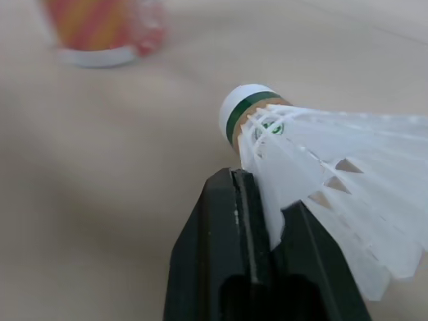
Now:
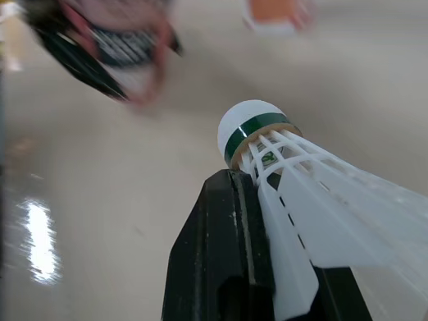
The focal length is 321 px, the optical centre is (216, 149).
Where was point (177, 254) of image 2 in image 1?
on the gripper
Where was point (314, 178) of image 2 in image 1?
moved
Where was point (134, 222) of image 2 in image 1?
out of view
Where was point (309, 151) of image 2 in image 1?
moved
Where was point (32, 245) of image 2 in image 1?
out of view
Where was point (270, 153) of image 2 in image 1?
moved
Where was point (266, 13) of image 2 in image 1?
[80, 29]
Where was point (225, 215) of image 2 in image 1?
on the gripper
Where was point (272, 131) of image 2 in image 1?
moved
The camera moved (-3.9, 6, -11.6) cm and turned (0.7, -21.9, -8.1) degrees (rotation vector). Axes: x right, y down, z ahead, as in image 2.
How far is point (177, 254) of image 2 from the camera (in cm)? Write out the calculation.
Match in image 1: it moves with the camera, so can't triangulate
Estimated depth ≈ 6.4 cm
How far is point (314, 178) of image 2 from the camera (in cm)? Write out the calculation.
Match in image 1: it moved, so can't triangulate
Estimated depth ≈ 7.3 cm
